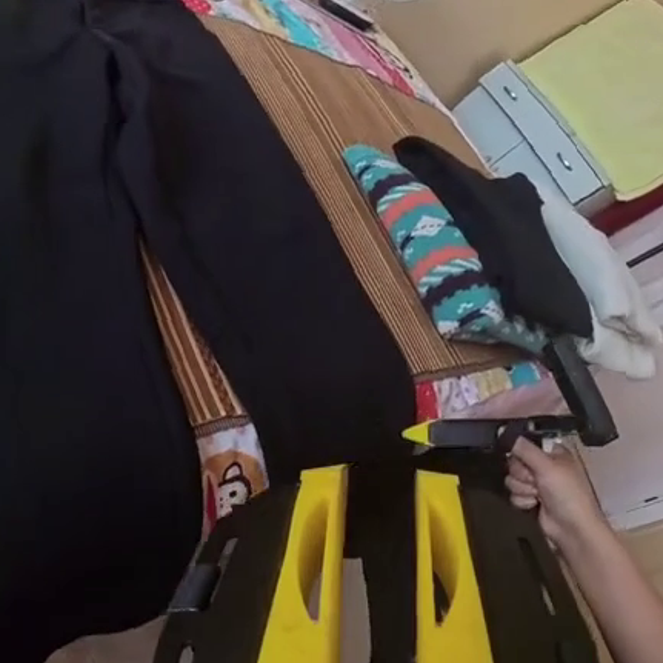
[request] Would you say the point at column 231, row 645 is behind the point at column 131, row 419, depth-wise, from the camera's view? True or false?
[reply] False.
[request] Are the camera and the point at column 123, row 237 separated by more than 60 centimetres? True or false?
[reply] False.
[request] Tell me the distance from the camera to the point at column 289, row 363.
[reply] The depth is 38.0 centimetres.
[request] Range to the point at column 353, row 331?
[reply] Roughly 44.9 centimetres from the viewpoint.
